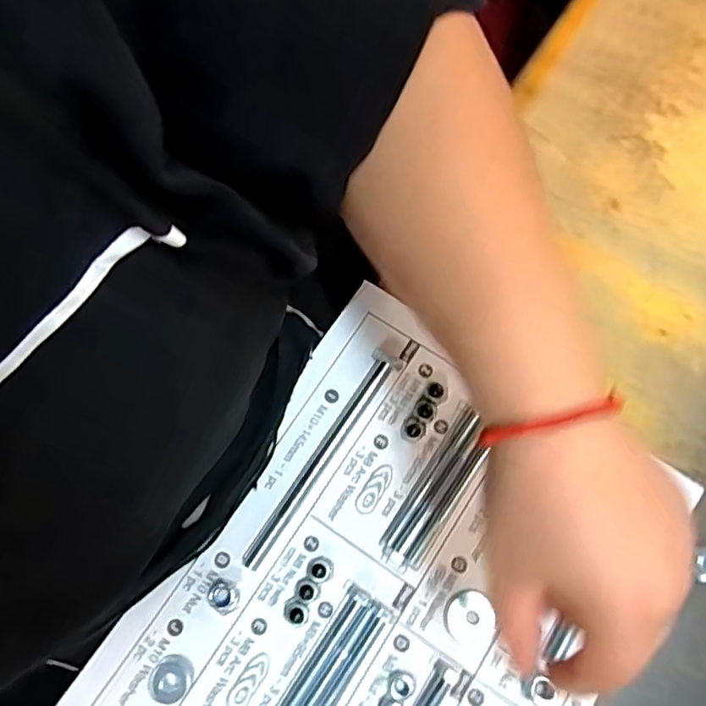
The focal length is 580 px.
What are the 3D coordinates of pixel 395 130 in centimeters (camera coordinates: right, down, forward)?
(1.9, -10.0, 26.2)

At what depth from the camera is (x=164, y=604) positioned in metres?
0.335

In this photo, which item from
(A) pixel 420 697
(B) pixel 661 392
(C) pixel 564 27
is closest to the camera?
(A) pixel 420 697

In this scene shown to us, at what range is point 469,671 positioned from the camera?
322 millimetres

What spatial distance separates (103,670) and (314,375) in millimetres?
205

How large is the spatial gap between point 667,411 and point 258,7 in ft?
1.063

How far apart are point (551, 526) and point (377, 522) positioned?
0.148m

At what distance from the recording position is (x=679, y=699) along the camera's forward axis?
31.9cm

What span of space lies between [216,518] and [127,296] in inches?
7.79

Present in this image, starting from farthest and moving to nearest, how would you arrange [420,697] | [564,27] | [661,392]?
1. [564,27]
2. [661,392]
3. [420,697]

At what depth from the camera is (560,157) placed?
423 mm

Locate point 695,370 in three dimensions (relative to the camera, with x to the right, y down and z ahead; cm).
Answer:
(22.0, 1.1, 37.3)

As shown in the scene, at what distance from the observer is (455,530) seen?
34.4cm

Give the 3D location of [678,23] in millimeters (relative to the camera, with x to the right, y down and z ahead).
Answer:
(252, -255, 450)

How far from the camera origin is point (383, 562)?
1.113 feet

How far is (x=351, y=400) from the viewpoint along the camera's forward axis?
36.7cm

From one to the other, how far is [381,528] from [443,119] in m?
0.226

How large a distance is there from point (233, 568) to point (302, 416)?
0.319 feet

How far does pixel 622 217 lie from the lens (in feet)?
1.333

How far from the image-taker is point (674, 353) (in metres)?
0.378

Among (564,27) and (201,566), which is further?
(564,27)

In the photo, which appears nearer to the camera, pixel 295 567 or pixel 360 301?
pixel 295 567

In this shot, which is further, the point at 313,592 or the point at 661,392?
the point at 661,392
